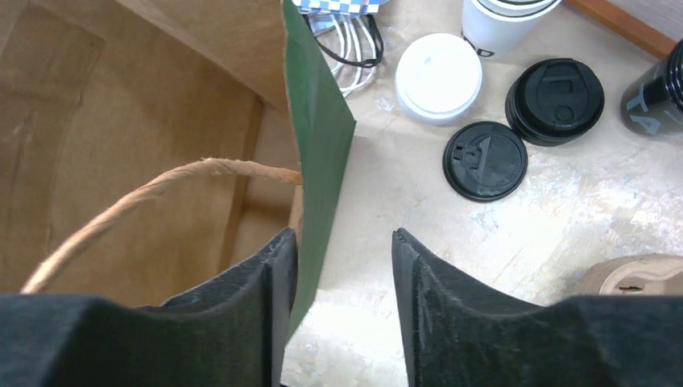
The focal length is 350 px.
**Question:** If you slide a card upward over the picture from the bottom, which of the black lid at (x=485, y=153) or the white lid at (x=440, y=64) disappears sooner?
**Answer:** The black lid

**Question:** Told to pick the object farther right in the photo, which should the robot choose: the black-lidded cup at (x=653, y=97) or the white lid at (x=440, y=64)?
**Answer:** The black-lidded cup

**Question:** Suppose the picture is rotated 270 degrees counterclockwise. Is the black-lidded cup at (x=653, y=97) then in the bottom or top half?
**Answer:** Bottom

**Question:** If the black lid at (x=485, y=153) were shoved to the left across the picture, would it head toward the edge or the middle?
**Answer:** The middle

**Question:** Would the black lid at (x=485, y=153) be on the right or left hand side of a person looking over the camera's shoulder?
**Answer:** Right

